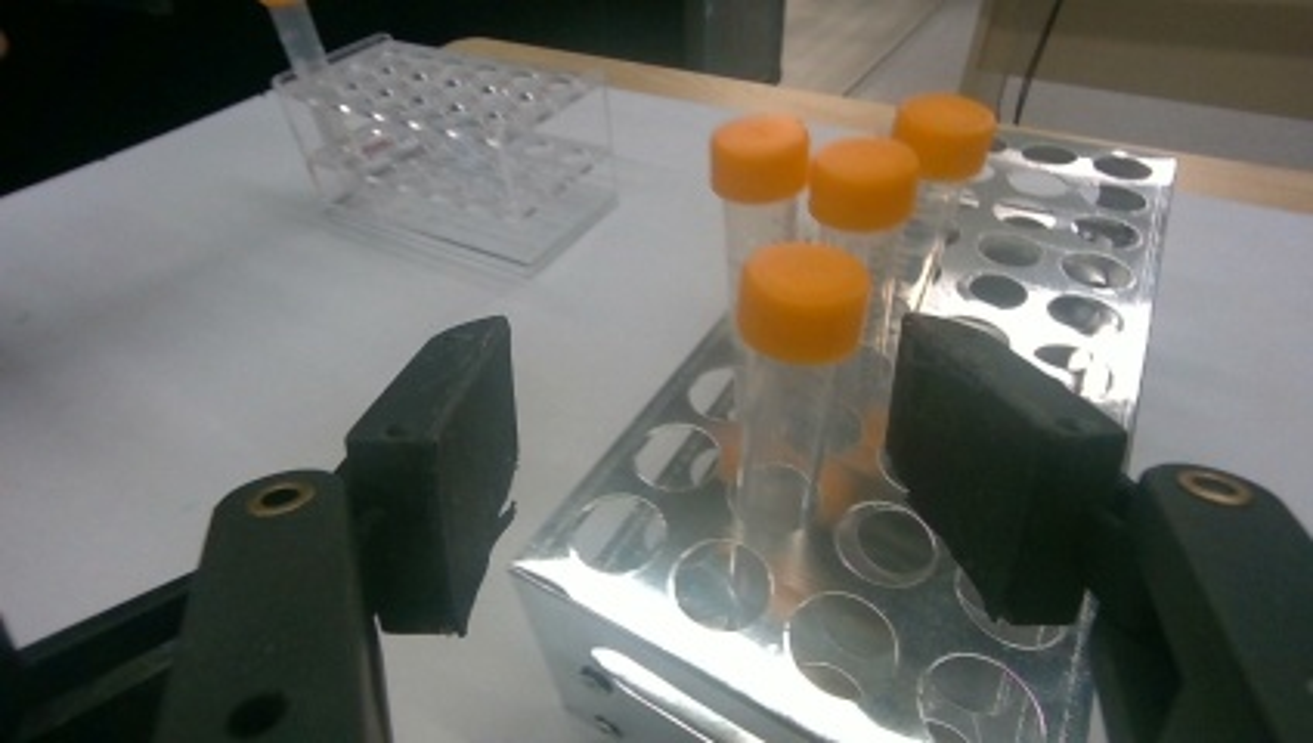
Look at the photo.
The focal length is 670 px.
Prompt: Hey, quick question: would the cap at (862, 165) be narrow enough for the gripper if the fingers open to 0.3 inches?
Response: No

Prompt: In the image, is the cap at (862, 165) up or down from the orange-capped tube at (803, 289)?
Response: up

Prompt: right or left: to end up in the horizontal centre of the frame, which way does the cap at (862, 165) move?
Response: left

